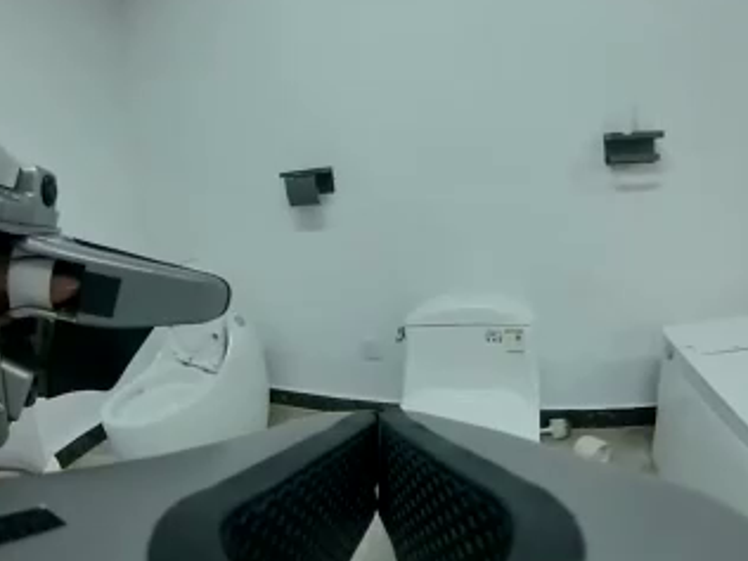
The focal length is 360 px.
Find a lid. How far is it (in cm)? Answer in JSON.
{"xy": [450, 308], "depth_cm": 99.1}
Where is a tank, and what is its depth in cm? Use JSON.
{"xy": [469, 360], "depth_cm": 97.0}
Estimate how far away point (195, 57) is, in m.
1.421
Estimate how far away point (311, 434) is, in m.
0.089
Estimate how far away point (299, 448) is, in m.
0.081
